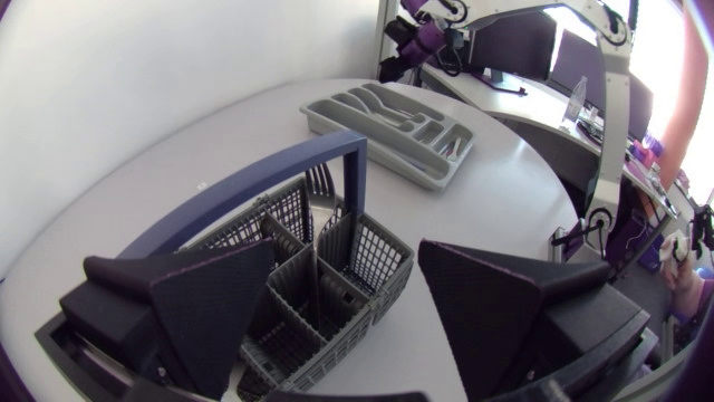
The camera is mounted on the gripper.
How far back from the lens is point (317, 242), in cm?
21.1 centimeters
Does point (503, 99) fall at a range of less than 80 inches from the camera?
Yes
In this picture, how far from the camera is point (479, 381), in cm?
5.3 centimeters
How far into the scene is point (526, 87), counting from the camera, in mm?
1284 millimeters
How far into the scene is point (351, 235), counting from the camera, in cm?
26.3 centimeters
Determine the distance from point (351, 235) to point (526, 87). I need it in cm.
170.7 centimeters
